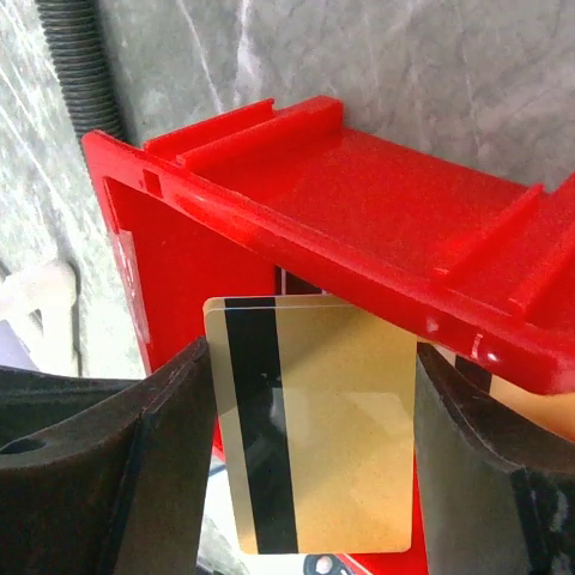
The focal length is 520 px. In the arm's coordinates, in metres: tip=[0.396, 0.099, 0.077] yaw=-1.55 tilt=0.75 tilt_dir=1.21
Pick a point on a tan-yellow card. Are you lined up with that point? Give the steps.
Tan-yellow card: at (313, 362)
Going straight down, the gripper lands at: (318, 350)
Gap right in the image ≈ 0.007 m
Gap up in the image ≈ 0.007 m, ignoring height (the point only appears below the landing spot because of the viewpoint)
Image right, in the arm's axes = (cos(yaw), sin(yaw)) = (cos(-1.55), sin(-1.55)) = (0.021, -1.000)
Image up, in the arm's axes = (-sin(yaw), cos(yaw)) = (1.000, 0.021)
Move = gap right × image right + gap up × image up = 0.007 × (0.021, -1.000) + 0.007 × (1.000, 0.021) = (0.007, -0.007) m
Target = tip + move = (0.396, 0.099) + (0.007, -0.007) = (0.403, 0.092) m
Distance to move = √(0.007² + (-0.007)²) = 0.010 m
Lined up (within 0.02 m)? 0.010 < 0.02, so yes
